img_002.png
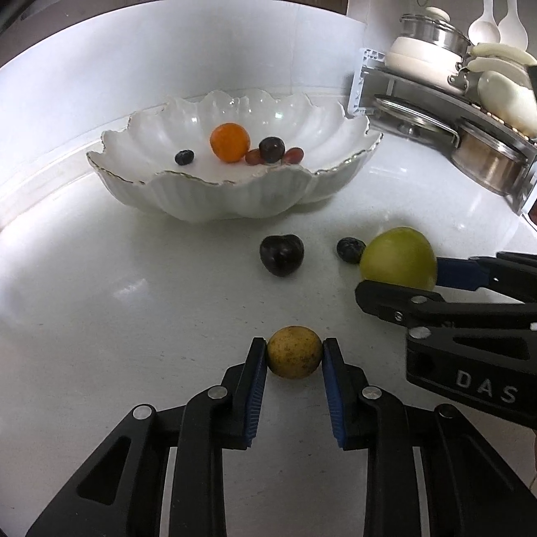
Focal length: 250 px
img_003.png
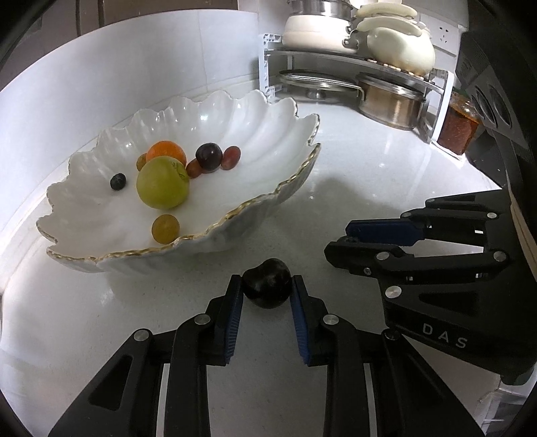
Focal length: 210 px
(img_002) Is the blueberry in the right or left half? Right.
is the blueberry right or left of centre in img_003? Left.
